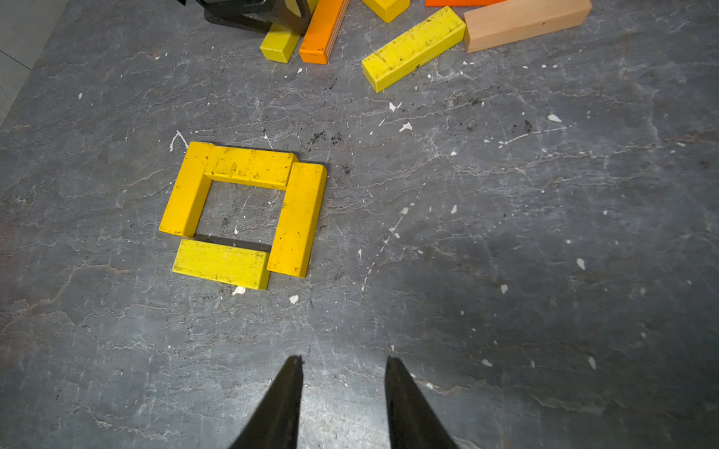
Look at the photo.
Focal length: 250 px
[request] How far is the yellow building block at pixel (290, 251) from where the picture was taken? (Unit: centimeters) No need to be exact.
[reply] 20 cm
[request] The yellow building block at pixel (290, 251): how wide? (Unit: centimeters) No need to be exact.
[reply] 3 cm
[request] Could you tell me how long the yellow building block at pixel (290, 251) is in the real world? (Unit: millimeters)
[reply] 89 mm
